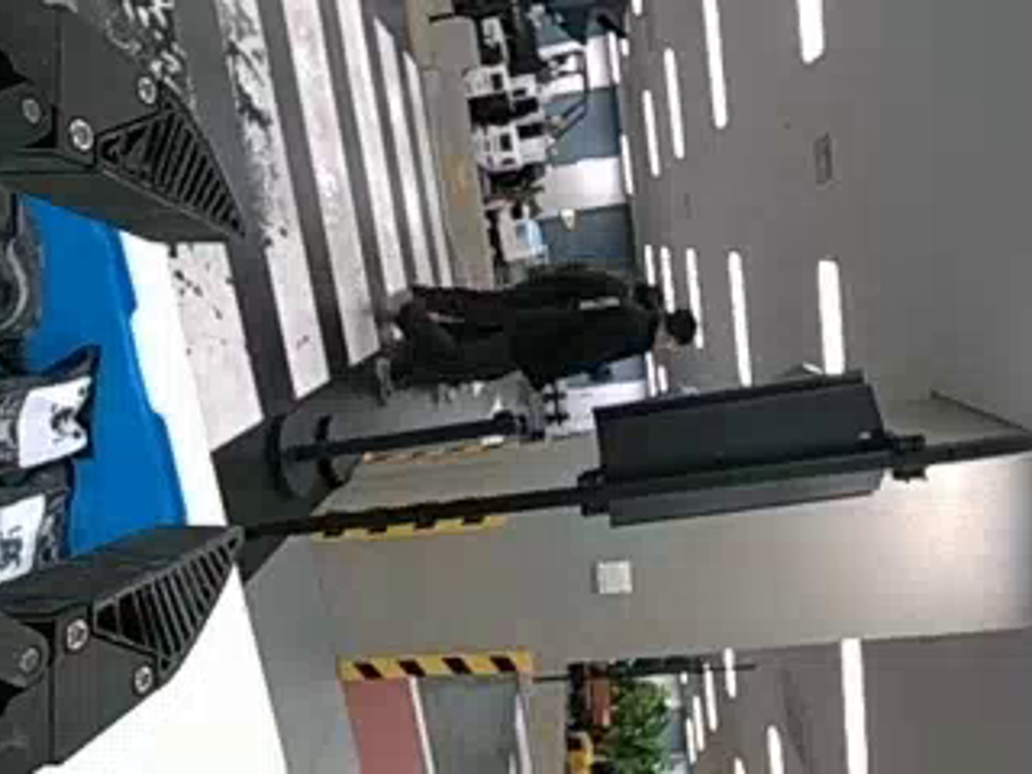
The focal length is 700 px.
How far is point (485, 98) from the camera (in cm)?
926.8
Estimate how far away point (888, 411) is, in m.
3.052
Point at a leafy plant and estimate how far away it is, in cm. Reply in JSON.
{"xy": [640, 717], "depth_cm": 1072.0}
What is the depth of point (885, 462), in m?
1.692
